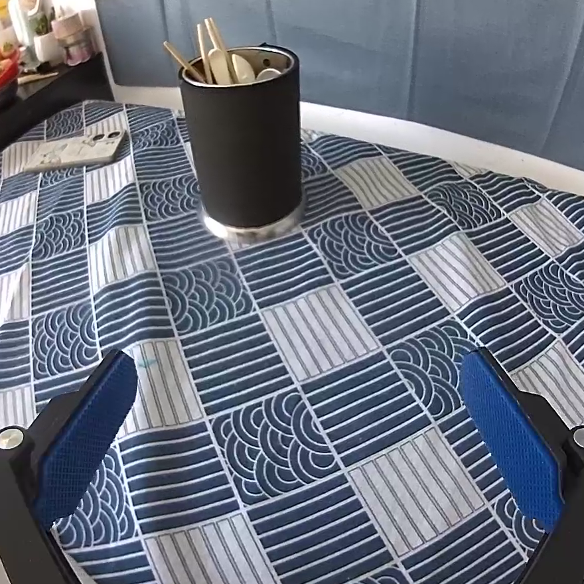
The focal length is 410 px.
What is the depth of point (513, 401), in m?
0.08
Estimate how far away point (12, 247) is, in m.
0.41
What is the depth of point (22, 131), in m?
0.59
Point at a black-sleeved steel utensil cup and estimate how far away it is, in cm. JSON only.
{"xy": [244, 131], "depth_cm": 32.8}
